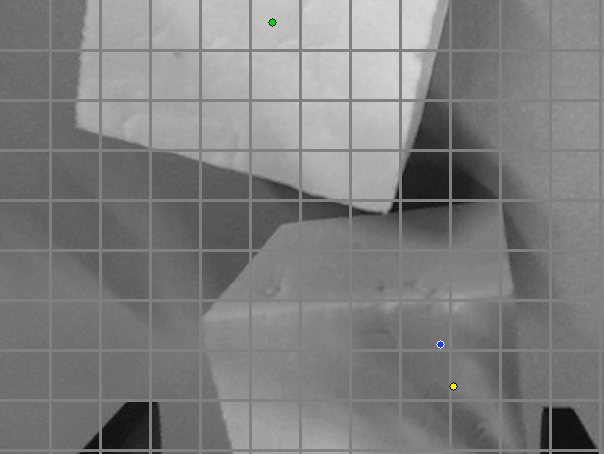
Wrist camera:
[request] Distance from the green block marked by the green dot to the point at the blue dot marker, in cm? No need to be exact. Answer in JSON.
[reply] {"value_cm": 7}
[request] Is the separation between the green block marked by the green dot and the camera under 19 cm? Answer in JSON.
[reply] {"value": true}
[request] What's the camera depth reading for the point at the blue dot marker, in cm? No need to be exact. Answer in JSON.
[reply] {"value_cm": 12}
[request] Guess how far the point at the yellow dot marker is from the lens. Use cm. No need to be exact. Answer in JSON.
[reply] {"value_cm": 12}
